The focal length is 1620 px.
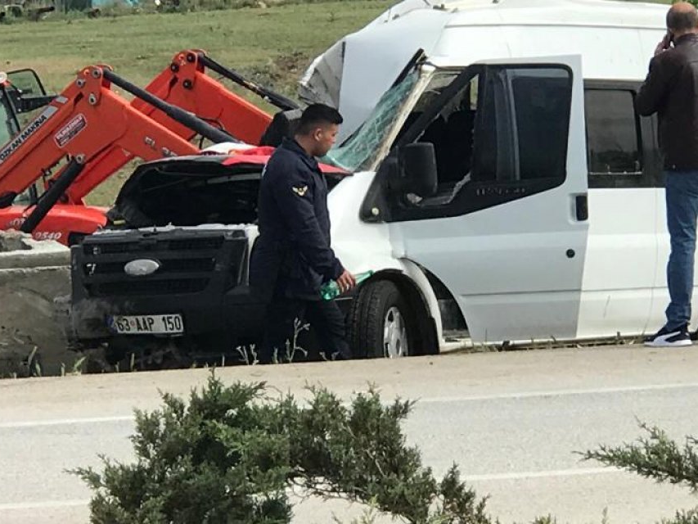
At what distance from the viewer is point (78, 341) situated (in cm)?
1048

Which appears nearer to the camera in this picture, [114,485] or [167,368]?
[114,485]

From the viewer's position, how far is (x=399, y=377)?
31.3ft

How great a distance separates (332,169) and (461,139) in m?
1.01

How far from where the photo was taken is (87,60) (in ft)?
117

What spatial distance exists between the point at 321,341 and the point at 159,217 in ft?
5.36

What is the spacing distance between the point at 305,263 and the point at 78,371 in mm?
2134

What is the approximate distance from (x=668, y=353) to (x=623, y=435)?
2569 millimetres

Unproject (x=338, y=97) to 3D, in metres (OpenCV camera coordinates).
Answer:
(-0.08, -1.29, 12.61)

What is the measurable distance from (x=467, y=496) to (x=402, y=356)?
17.3 ft

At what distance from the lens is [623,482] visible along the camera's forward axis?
275 inches

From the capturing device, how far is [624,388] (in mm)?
9256

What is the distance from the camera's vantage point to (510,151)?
10.7 metres

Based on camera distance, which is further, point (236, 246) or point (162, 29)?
point (162, 29)

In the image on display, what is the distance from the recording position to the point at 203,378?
31.6 ft

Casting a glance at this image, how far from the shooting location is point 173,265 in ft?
32.9

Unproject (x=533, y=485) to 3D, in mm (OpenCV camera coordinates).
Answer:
(801, 966, 6992)

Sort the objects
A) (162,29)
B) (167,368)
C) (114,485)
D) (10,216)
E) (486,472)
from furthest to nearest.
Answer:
(162,29)
(10,216)
(167,368)
(486,472)
(114,485)

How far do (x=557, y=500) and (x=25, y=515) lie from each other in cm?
219

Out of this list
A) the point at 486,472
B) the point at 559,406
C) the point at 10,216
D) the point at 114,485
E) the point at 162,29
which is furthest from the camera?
the point at 162,29

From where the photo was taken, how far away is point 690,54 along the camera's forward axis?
10021 mm

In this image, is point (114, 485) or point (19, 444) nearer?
point (114, 485)

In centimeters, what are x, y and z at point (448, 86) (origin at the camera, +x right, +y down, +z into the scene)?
(65, -116, 1065)
